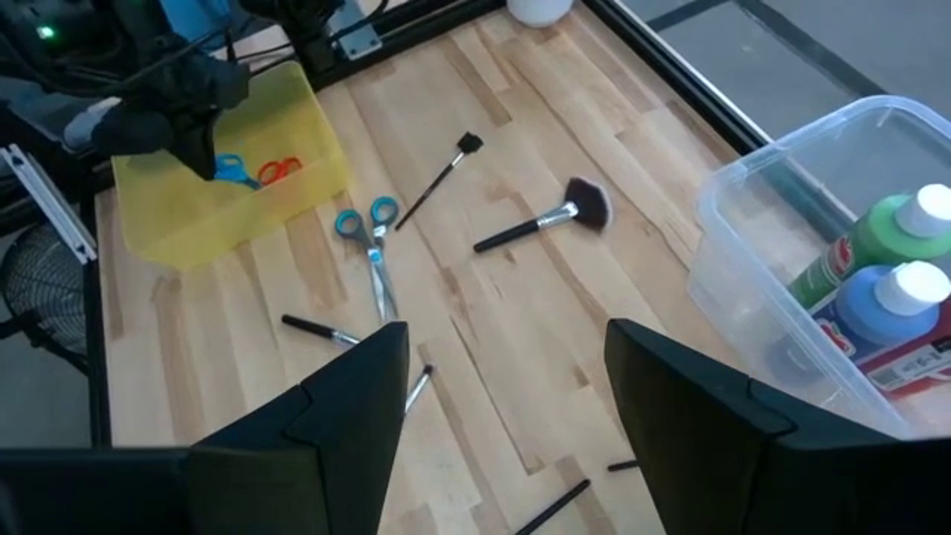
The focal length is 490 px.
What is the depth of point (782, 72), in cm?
164.8
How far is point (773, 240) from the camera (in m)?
0.473
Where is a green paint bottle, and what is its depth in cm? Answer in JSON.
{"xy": [899, 235], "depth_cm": 31.7}
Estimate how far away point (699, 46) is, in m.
1.762
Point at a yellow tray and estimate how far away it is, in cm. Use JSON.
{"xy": [173, 207], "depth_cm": 61.7}
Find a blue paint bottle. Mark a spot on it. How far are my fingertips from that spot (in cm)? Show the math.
Where the fingertips would meet: at (518, 348), depth ≈ 10.9 cm
Blue paint bottle: at (880, 312), depth ≈ 29.4 cm
Ahead = object depth − fingertip depth = 29.4 − 10.9 = 18.5 cm
Right of the fingertips ≈ 24.1 cm
Down from the fingertips ≈ 1.0 cm
Distance = √(ahead² + right² + down²) = √(18.5² + 24.1² + 1.0²) = 30.4 cm
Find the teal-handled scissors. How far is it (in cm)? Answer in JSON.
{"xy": [384, 208], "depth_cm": 56.3}
